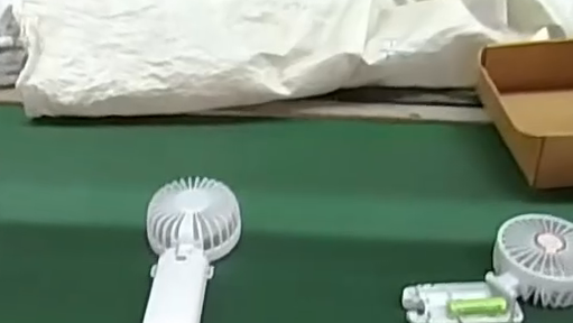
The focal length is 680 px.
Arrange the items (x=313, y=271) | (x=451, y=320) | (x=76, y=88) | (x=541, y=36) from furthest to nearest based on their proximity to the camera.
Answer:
(x=541, y=36) → (x=76, y=88) → (x=313, y=271) → (x=451, y=320)

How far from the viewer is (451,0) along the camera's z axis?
0.883 metres

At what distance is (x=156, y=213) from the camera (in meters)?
0.639

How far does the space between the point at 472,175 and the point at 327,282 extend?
20.9cm

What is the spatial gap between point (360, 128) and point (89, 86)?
335mm

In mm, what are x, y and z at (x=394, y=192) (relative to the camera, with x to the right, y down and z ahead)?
(128, 37, 810)

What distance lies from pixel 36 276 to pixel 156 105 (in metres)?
0.258

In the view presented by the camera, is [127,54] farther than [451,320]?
Yes

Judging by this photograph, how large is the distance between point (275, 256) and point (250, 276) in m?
0.035

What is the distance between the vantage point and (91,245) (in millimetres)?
705

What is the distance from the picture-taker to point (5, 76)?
34.58 inches

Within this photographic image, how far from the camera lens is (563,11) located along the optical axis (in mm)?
987

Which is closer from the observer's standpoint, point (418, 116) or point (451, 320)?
point (451, 320)

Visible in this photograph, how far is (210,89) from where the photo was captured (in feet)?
2.729

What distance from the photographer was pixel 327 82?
0.844 meters

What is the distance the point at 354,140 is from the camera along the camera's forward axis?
823 millimetres

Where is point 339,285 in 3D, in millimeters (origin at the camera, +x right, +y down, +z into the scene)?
(57, 133, 733)

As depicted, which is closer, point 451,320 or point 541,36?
point 451,320

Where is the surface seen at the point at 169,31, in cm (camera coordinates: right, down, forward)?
(-14.9, -16.6, 86.8)

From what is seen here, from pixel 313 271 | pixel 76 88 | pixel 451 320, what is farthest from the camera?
pixel 76 88

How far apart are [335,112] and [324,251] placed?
19.2 cm

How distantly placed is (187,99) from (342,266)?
279 mm

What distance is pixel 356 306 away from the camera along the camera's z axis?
0.727 meters
